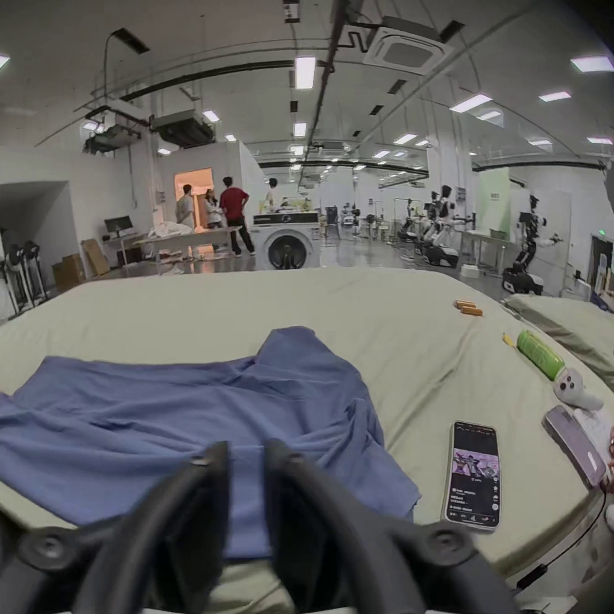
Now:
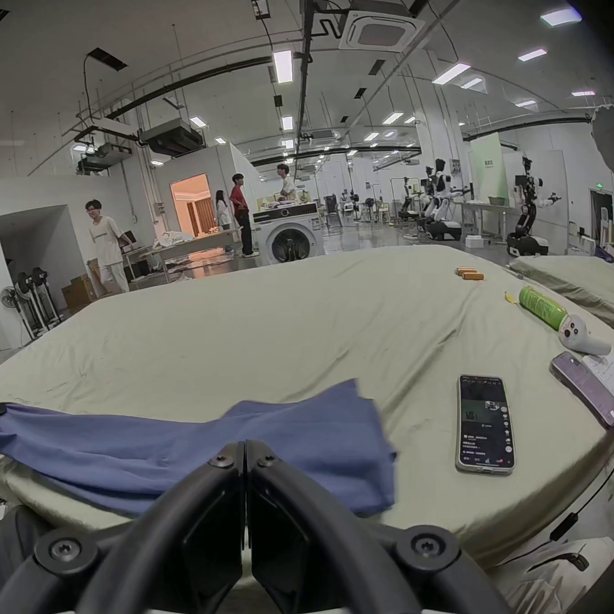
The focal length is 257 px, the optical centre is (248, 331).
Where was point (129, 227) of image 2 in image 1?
[127, 212]
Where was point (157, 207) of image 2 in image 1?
[158, 196]
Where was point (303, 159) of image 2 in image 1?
[310, 167]
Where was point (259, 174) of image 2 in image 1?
[264, 176]
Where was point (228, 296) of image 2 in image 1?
[219, 299]
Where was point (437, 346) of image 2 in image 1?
[434, 385]
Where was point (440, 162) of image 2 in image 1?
[446, 188]
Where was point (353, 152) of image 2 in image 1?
[360, 167]
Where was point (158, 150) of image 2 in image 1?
[167, 138]
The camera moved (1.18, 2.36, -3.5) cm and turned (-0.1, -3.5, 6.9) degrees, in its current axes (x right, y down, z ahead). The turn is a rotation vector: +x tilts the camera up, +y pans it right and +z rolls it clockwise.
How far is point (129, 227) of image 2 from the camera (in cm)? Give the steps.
Match in image 1: (127, 212)
Lens distortion: too large to triangulate
Depth by eye ~ 644.5 cm
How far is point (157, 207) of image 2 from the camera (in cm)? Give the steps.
Match in image 1: (158, 196)
Lens distortion: too large to triangulate
Depth by eye ~ 657.0 cm
